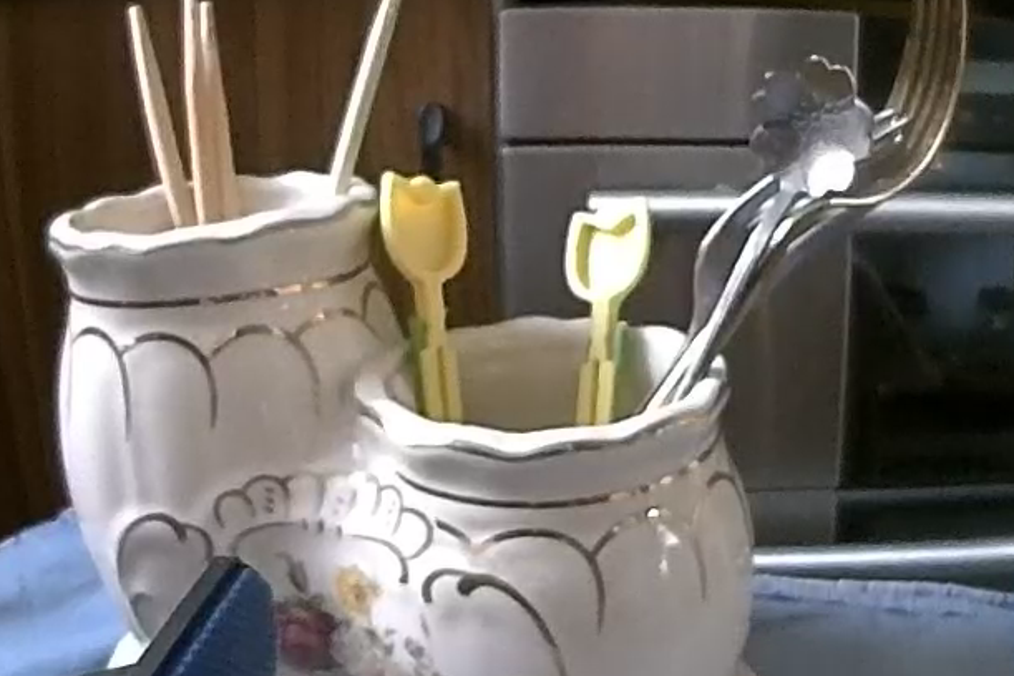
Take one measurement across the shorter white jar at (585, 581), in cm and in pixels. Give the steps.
Real size ≈ 9.3 cm
Edge pixels: (335, 499), (745, 634)
Apparent size = sqrt((745 - 335)^2 + (634 - 499)^2) = 432 px
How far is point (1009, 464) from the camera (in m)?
0.62
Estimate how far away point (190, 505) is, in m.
0.20
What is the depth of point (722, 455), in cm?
22.2
